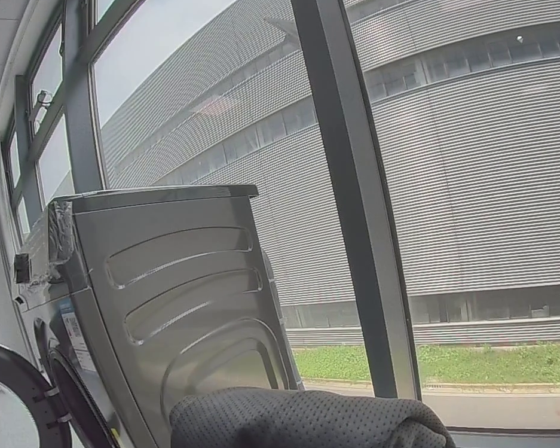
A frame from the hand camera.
> How far from the surface at (241, 227) is the surface at (308, 177) (meters)? Just the number.
0.318
> From where this photo was taken, how far away is the surface at (241, 227) (meters)? Just the number.
0.637
> If I'm looking through this camera, how far away is the surface at (210, 192) (meters)? Just the number.
0.596
> Compute the depth of the surface at (308, 177) in camera coordinates. Use meters. Just the number.
0.879
> How far off is the surface at (386, 217) from whoever took this picture (meters)? Just the number.
0.736
> what is distance of the surface at (132, 133) to the camera
Use meters. Just the number.
1.464
> Checking: how far is the surface at (386, 217) from the surface at (88, 191) (meters)? Just the number.
1.627
